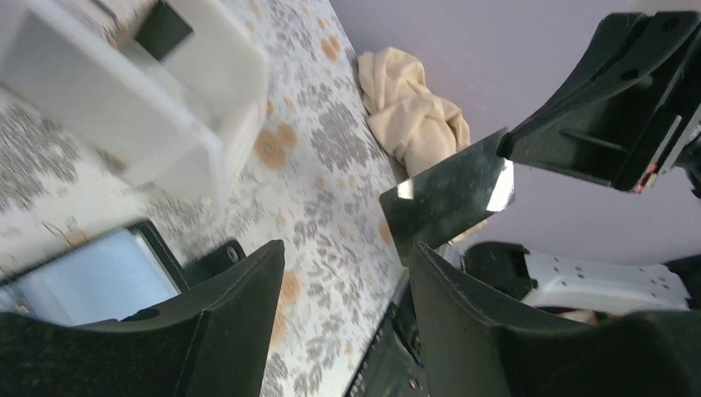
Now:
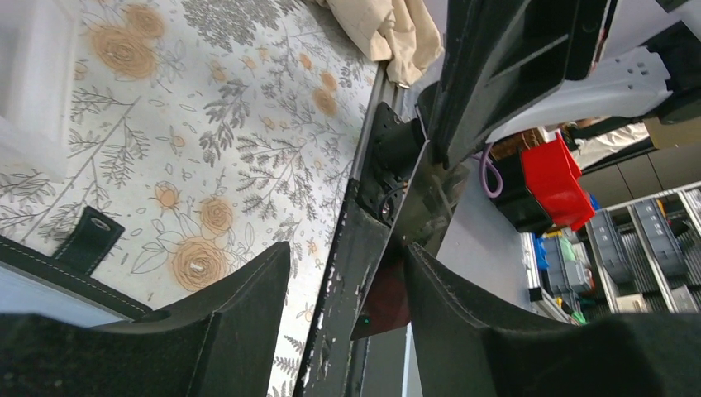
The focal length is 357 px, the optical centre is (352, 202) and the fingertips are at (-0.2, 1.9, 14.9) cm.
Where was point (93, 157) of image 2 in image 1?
[228, 209]
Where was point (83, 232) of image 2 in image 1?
[206, 259]
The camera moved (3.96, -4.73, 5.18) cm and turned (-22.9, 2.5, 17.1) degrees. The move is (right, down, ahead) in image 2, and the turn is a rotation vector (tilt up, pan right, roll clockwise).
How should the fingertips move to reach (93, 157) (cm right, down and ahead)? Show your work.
In image 1: (228, 209)
Lens distortion: small
Without the rotation = (228, 209) rotated by (22.9, -2.5, -17.1) degrees = (189, 104)
Disparity in x = 189 − 93 = 96 px
Pixels from centre = 189 − 352 = -163 px
Depth = (focal length × move right − pixels from centre × move ahead) / disparity = (357 × 3.96 − (-163) × 5.18) / 96 = (1413.72 − (-844.34)) / 96 = 2258.06 / 96 = 23.5 cm
Right of the camera ≈ -17.3 cm
Down from the camera ≈ -3.0 cm
Offset = (right, down, depth) − fingertips = (-17.3, -3.0, 23.5) − (-0.2, 1.9, 14.9) = (-17.1, -4.9, 8.6) cm
Between the fingers? no
